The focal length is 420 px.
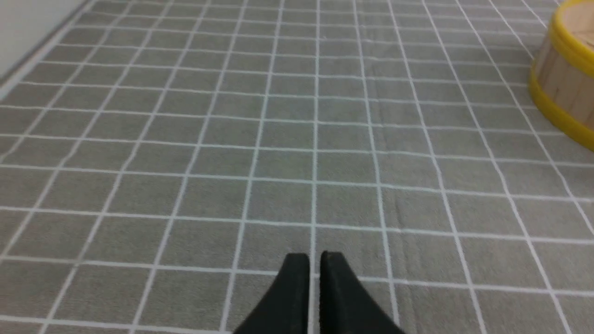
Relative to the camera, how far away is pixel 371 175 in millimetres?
317

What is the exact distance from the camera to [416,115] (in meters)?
0.380

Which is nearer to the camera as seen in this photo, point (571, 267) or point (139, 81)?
point (571, 267)

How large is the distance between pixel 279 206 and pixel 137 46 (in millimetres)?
288

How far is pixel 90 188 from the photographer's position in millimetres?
298

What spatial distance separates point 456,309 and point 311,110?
0.695 ft

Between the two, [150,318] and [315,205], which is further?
[315,205]

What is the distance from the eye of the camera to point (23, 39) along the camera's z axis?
1.482 ft

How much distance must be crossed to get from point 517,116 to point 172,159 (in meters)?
0.305

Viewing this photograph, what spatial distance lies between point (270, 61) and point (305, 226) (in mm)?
233

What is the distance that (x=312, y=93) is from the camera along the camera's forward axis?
0.403 metres

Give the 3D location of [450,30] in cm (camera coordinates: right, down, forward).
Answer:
(18.5, -17.4, 51.6)

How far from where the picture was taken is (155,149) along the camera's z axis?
33.2 cm

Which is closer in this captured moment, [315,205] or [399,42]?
[315,205]

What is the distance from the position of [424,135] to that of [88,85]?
314mm

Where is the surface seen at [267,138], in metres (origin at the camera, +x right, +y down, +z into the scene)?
(-0.026, -0.028, 0.347)

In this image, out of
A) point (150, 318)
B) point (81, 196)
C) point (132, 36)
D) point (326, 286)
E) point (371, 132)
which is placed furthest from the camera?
point (132, 36)

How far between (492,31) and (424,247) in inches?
14.48

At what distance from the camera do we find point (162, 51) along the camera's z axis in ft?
1.493

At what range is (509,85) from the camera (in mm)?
424

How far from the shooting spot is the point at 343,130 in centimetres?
36.0

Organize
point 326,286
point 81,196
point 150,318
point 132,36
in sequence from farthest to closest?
point 132,36, point 81,196, point 150,318, point 326,286

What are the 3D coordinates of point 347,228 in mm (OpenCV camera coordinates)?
(32, 38, 277)
